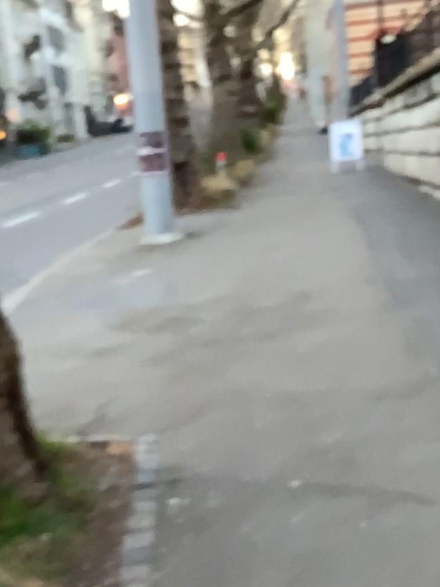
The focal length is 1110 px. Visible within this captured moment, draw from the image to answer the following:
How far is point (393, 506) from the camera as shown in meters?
4.10

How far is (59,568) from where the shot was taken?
3.84 metres

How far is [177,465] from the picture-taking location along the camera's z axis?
4796 millimetres

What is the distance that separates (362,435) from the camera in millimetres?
4934

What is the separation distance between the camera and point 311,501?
13.9 ft

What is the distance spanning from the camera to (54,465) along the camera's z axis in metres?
4.82
